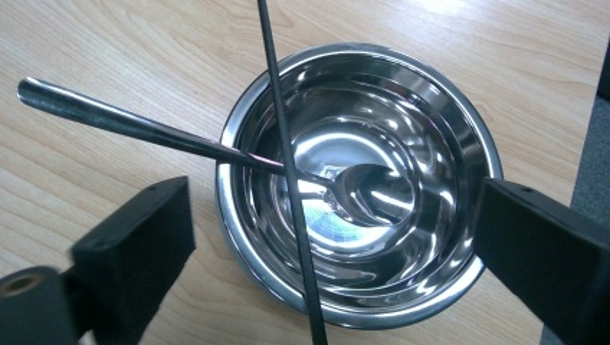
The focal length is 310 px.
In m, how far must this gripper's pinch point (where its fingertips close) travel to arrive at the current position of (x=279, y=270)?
0.046

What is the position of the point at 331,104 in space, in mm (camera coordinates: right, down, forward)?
(16, -40, 185)

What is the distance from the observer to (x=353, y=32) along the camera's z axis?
0.745ft

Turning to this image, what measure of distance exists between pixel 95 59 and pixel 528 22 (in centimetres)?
32.0

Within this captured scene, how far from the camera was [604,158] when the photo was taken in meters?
0.971

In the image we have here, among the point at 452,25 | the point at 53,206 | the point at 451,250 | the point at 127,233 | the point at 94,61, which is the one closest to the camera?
the point at 127,233

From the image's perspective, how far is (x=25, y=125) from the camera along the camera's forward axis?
0.602 feet

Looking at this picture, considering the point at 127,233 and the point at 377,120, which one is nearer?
the point at 127,233

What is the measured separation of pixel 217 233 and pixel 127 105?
0.099 meters

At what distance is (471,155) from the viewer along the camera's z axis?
0.160 metres

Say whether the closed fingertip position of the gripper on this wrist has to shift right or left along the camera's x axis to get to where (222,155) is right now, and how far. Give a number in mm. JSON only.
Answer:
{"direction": "left", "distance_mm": 44}

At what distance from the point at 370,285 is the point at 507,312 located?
0.096m

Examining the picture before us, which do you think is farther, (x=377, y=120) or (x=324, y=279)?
(x=377, y=120)

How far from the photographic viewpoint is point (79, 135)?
7.30 inches

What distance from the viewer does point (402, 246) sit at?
0.171 meters

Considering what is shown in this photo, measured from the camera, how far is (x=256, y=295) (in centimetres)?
17.3

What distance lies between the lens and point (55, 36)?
0.201 m

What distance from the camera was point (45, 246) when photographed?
6.60 inches

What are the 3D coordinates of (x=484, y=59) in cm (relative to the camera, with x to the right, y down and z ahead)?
(13.5, -8.4, 23.3)

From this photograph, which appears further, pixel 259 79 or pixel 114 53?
pixel 114 53

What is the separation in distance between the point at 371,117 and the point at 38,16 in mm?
226

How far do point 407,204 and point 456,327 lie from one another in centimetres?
7.7

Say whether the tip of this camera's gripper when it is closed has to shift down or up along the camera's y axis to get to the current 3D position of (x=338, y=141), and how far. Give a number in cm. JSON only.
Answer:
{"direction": "up", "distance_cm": 2.5}

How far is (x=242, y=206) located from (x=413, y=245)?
95 mm

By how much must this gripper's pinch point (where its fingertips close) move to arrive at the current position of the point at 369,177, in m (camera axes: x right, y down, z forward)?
(0.028, -0.003, 0.067)

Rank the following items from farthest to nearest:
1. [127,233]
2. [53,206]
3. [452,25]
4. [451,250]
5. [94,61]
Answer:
[452,25] → [94,61] → [53,206] → [451,250] → [127,233]

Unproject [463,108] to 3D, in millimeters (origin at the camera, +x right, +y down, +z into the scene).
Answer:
(82, -33, 160)
